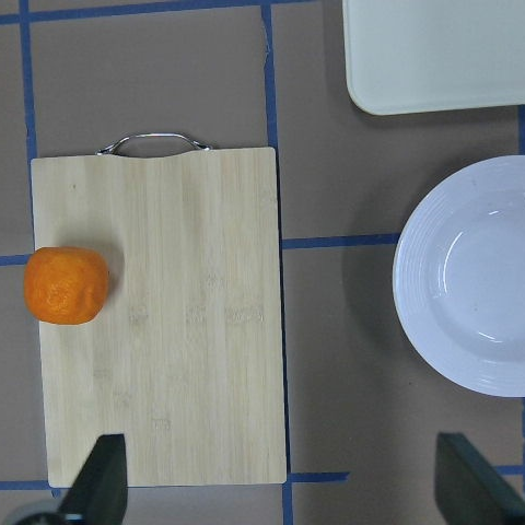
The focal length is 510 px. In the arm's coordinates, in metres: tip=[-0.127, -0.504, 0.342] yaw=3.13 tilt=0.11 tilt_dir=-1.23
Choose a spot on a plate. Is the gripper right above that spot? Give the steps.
Plate: at (488, 273)
Where the gripper would land: (266, 318)
Error right in the picture ≈ 0.217 m
Error up in the picture ≈ 0.040 m
Picture right, in the arm's axes = (cos(yaw), sin(yaw)) = (cos(3.13), sin(3.13)) = (-1.000, 0.012)
Picture up, in the arm's axes = (-sin(yaw), cos(yaw)) = (-0.012, -1.000)
Move = error right * picture right + error up * picture up = 0.217 * (-1.000, 0.012) + 0.040 * (-0.012, -1.000) = (-0.217, -0.037) m
Target = tip + move = (-0.127, -0.504) + (-0.217, -0.037) = (-0.344, -0.541) m
Length of the move = sqrt((-0.217)^2 + (-0.037)^2) = 0.220 m
Lined up (within 0.02 m)? 0.220 >= 0.02, so no
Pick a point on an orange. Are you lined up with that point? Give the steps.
Orange: at (65, 278)
Where the gripper would land: (266, 318)
Error right in the picture ≈ -0.173 m
Error up in the picture ≈ 0.046 m
Picture right, in the arm's axes = (cos(yaw), sin(yaw)) = (cos(3.13), sin(3.13)) = (-1.000, 0.012)
Picture up, in the arm's axes = (-sin(yaw), cos(yaw)) = (-0.012, -1.000)
Move = error right * picture right + error up * picture up = -0.173 * (-1.000, 0.012) + 0.046 * (-0.012, -1.000) = (0.172, -0.048) m
Target = tip + move = (-0.127, -0.504) + (0.172, -0.048) = (0.045, -0.552) m
Length of the move = sqrt(0.172^2 + (-0.048)^2) = 0.179 m
Lined up (within 0.02 m)? 0.179 >= 0.02, so no
